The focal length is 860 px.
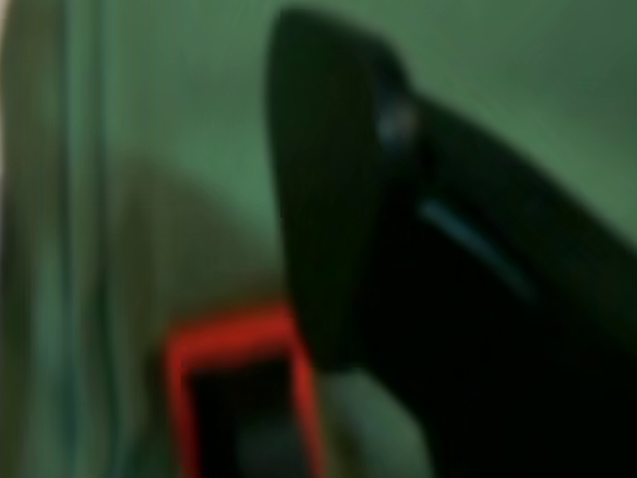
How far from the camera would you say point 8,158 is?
0.482 feet

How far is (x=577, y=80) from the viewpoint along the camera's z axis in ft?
0.600

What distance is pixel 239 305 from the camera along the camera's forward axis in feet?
0.559

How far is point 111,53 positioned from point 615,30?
0.099 m

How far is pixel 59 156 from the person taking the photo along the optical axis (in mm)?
151

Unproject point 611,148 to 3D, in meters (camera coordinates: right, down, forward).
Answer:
(0.055, -0.019, 0.189)

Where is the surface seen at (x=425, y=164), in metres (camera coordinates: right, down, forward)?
(0.010, -0.007, 0.087)

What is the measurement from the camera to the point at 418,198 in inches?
3.31

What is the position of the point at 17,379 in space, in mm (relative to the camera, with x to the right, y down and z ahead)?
(-56, 27, 158)

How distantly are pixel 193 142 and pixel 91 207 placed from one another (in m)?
0.023

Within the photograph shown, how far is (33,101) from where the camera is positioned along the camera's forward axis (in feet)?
0.481

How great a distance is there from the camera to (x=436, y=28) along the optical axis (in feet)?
0.564

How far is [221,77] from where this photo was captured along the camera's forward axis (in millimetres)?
159

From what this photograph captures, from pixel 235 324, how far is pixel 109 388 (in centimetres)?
2.7

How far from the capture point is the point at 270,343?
0.171 m
